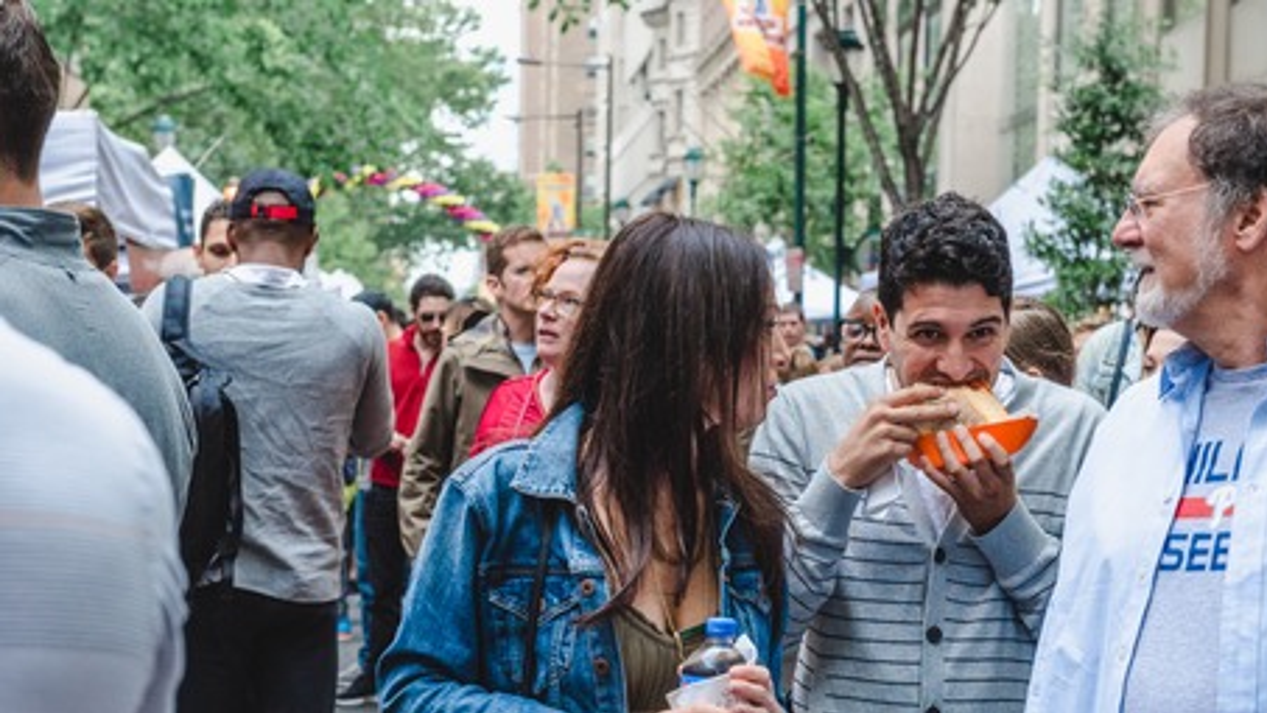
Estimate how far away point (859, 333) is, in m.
11.109
